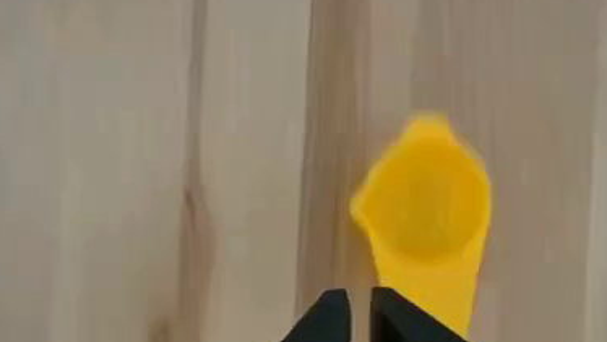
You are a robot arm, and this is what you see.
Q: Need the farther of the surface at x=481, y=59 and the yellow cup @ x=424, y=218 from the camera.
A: Checking the surface at x=481, y=59 against the yellow cup @ x=424, y=218, the farther from the camera turns out to be the surface at x=481, y=59.
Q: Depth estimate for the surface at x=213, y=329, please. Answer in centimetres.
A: The z-distance from the camera to the surface at x=213, y=329 is 20.3 centimetres.
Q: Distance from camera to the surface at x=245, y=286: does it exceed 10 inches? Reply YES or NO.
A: NO
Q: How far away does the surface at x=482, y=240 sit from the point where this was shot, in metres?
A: The distance between the lens and the surface at x=482, y=240 is 0.212 metres.
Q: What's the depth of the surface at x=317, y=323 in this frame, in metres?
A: In this image, the depth of the surface at x=317, y=323 is roughly 0.082 metres.
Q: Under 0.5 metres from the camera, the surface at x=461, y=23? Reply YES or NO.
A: YES
